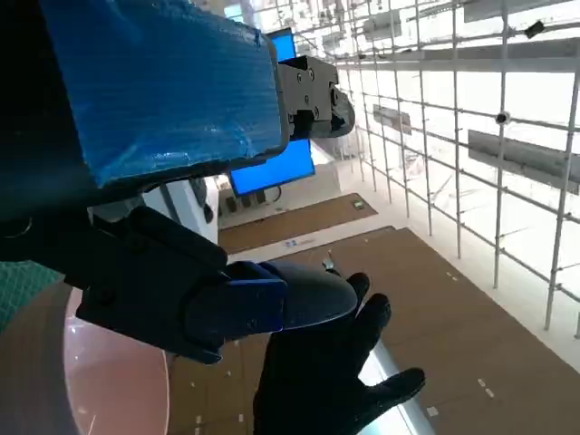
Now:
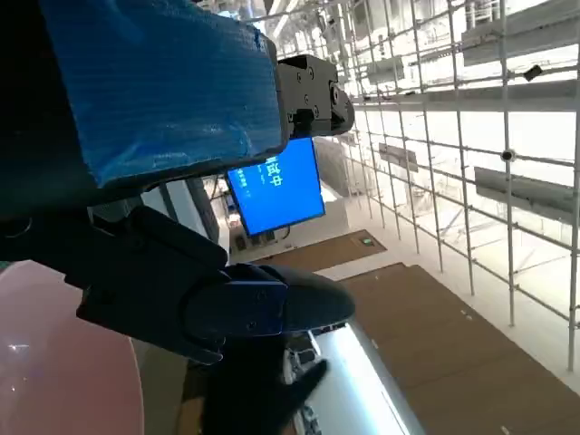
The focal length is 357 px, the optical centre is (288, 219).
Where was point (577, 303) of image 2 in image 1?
[558, 265]
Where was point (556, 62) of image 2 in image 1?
[560, 19]
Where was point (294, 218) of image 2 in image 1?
[283, 179]
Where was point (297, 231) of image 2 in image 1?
[289, 193]
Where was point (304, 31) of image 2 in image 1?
out of view
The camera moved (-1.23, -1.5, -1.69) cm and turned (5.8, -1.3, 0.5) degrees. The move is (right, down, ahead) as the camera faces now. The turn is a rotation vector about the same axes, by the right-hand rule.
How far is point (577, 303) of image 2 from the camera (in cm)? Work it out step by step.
Same point in image 1: (558, 265)
Lens distortion: small
Corrected for the turn = (558, 265) rotated by (-5.8, 1.3, -0.5) degrees = (577, 301)
Disparity in y = 301 - 303 = -2 px, too small to triangulate
Estimated depth ~ 263.3 cm
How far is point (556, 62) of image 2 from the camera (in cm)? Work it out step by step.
Same point in image 1: (560, 19)
Lens distortion: small
Corrected for the turn = (560, 19) rotated by (-5.8, 1.3, -0.5) degrees = (557, 59)
Disparity in y = 59 - 62 = -3 px, too small to triangulate
Estimated depth ~ 229.1 cm
